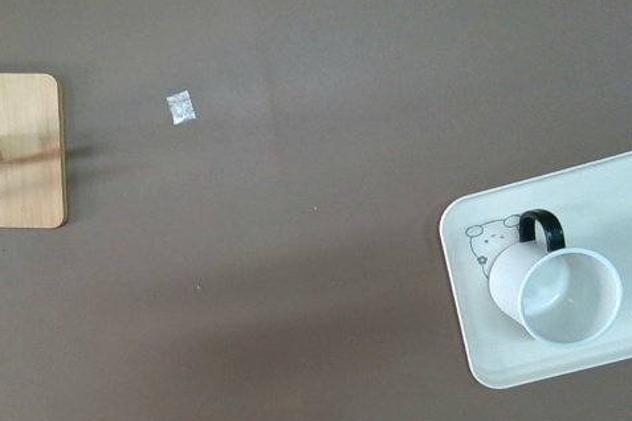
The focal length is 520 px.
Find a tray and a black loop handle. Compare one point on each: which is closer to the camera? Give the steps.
Tray: at (616, 203), depth ≈ 53.1 cm
Black loop handle: at (554, 236), depth ≈ 47.8 cm
Comparison: 47.8 < 53.1
Closer to the camera: black loop handle
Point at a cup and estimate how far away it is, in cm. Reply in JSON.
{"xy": [561, 291], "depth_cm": 54.9}
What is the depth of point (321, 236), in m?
0.546
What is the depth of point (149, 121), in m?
0.533
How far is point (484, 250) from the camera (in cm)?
54.2
